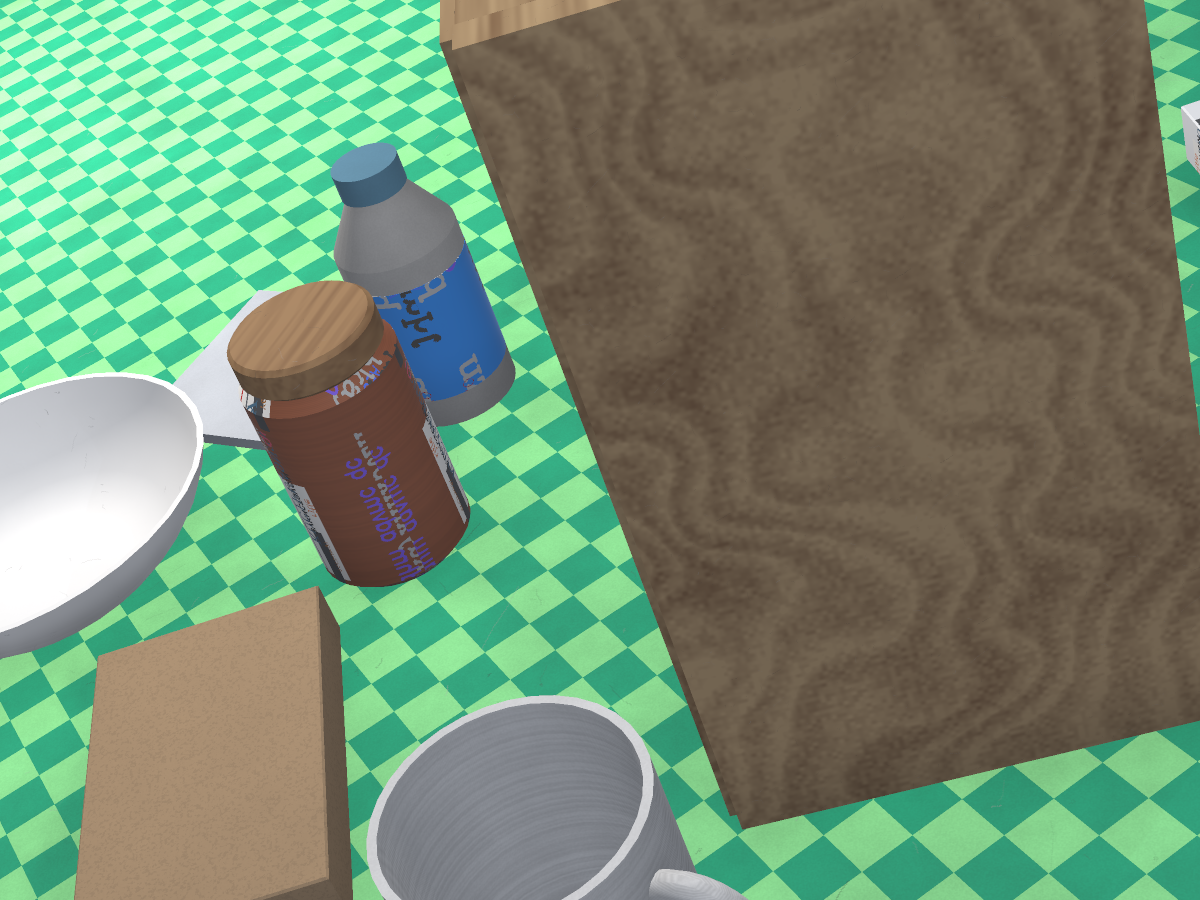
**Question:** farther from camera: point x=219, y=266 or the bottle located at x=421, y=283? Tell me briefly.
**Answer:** Point x=219, y=266 is farther.

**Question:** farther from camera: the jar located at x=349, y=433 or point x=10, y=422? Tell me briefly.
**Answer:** Point x=10, y=422 is farther.

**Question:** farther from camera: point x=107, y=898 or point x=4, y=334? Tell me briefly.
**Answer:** Point x=4, y=334 is farther.

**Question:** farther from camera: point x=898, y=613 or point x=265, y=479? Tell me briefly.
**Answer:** Point x=265, y=479 is farther.

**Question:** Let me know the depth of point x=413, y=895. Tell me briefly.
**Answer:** Its depth is about 0.571 metres.

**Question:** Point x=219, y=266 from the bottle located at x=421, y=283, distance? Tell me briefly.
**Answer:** ~0.258 metres

